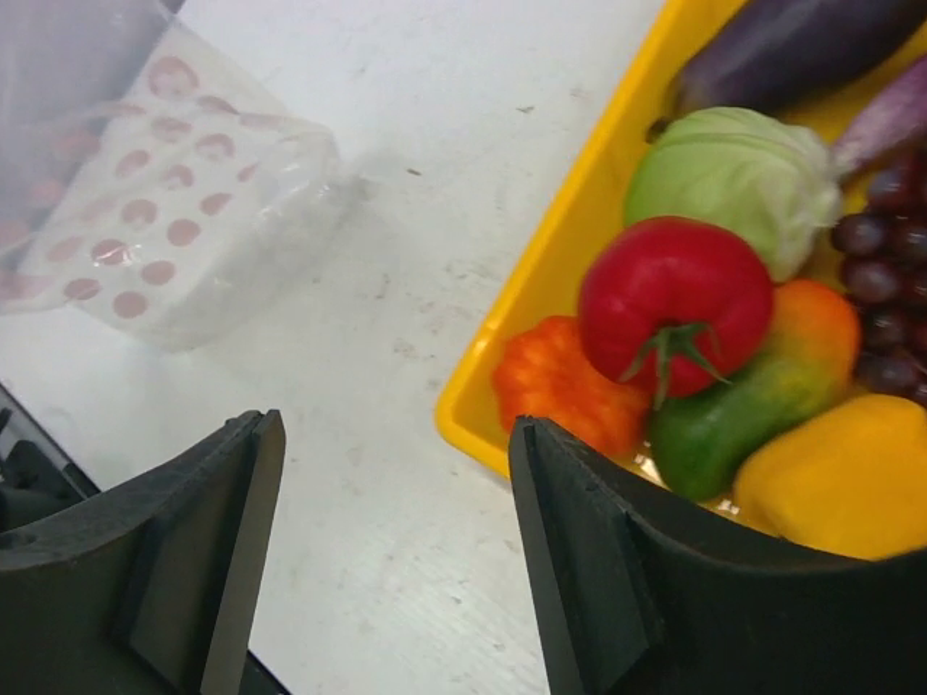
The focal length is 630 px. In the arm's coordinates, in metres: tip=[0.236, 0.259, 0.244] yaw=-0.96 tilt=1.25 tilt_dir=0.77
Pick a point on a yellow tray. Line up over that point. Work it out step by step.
Yellow tray: pixel (580, 228)
Going straight down, the gripper lands at: (584, 507)
Offset right in the image ≈ 0.020 m
Offset up in the image ≈ 0.150 m
Image right, in the arm's axes = (cos(yaw), sin(yaw)) = (cos(-0.96), sin(-0.96)) = (0.574, -0.819)
Image up, in the arm's axes = (-sin(yaw), cos(yaw)) = (0.819, 0.574)
Move = offset right × image right + offset up × image up = 0.020 × (0.574, -0.819) + 0.150 × (0.819, 0.574) = (0.134, 0.070) m
Goal = tip + move = (0.236, 0.259) + (0.134, 0.070) = (0.370, 0.329) m
Length of the move = √(0.134² + 0.070²) = 0.151 m
Lined up before the move (within 0.02 m)? 0.151 ≥ 0.02, so no
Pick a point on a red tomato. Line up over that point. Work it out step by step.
Red tomato: pixel (678, 285)
Going straight down, the gripper lands at: (584, 507)
Offset right in the image ≈ 0.066 m
Offset up in the image ≈ 0.075 m
Image right, in the arm's axes = (cos(yaw), sin(yaw)) = (cos(-0.96), sin(-0.96)) = (0.574, -0.819)
Image up, in the arm's axes = (-sin(yaw), cos(yaw)) = (0.819, 0.574)
Move = offset right × image right + offset up × image up = 0.066 × (0.574, -0.819) + 0.075 × (0.819, 0.574) = (0.099, -0.011) m
Goal = tip + move = (0.236, 0.259) + (0.099, -0.011) = (0.335, 0.248) m
Length of the move = √(0.099² + (-0.011)²) = 0.100 m
Lined up before the move (within 0.02 m)? 0.100 ≥ 0.02, so no
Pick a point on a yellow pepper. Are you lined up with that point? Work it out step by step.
Yellow pepper: pixel (865, 485)
Going straight down, the gripper lands at: (584, 507)
Offset right in the image ≈ 0.123 m
Offset up in the image ≈ -0.003 m
Image right, in the arm's axes = (cos(yaw), sin(yaw)) = (cos(-0.96), sin(-0.96)) = (0.574, -0.819)
Image up, in the arm's axes = (-sin(yaw), cos(yaw)) = (0.819, 0.574)
Move = offset right × image right + offset up × image up = 0.123 × (0.574, -0.819) + (-0.003) × (0.819, 0.574) = (0.068, -0.102) m
Goal = tip + move = (0.236, 0.259) + (0.068, -0.102) = (0.304, 0.157) m
Length of the move = √(0.068² + (-0.102)²) = 0.123 m
Lined up (within 0.02 m)? 0.123 ≥ 0.02, so no
